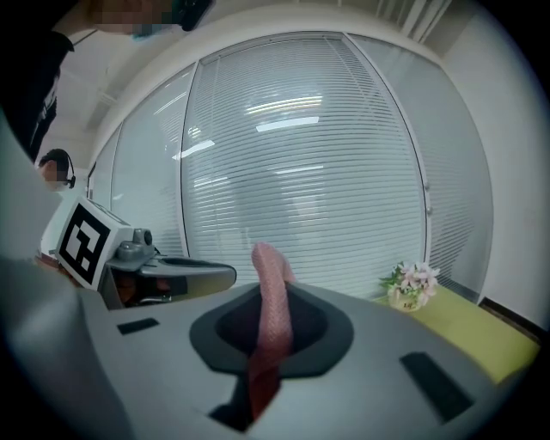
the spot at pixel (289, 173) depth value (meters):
0.467
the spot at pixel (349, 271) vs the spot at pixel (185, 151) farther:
spot at pixel (185, 151)
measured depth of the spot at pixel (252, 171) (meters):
0.487
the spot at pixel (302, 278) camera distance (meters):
0.479
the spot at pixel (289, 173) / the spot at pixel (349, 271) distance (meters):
0.446
